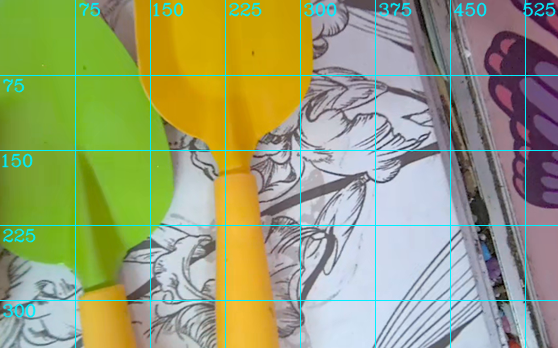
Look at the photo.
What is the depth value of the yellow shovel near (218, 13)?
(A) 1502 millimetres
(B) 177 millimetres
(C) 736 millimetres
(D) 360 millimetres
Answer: B
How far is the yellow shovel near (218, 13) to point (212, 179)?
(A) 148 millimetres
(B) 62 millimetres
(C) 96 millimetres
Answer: B
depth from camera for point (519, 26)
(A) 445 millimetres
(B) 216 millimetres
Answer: B
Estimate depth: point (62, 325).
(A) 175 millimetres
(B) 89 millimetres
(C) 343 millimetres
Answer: A
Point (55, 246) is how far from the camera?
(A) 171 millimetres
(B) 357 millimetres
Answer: A
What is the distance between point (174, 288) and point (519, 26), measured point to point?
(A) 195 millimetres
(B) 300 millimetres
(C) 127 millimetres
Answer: A
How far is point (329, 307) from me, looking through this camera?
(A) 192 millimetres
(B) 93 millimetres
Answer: A
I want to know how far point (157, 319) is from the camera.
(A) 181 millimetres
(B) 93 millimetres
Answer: A
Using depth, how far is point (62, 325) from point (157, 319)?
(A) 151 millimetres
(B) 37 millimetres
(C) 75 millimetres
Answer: B
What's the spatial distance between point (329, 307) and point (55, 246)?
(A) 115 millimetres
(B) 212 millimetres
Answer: A
